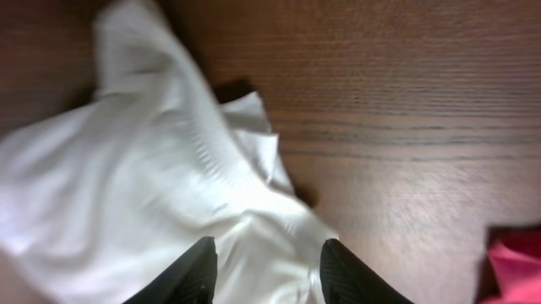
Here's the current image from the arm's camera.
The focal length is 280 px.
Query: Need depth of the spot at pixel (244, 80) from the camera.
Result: 159 mm
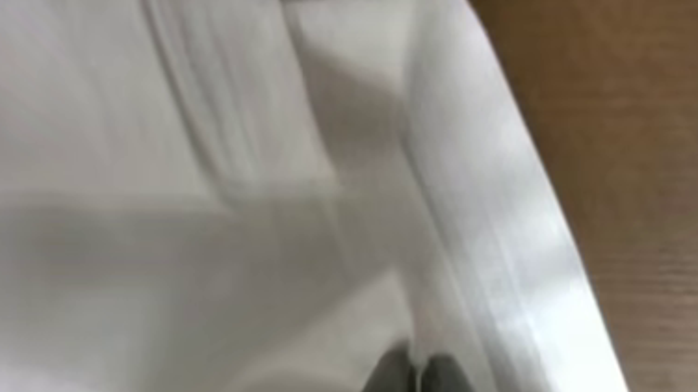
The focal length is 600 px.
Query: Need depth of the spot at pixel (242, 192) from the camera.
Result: 125 mm
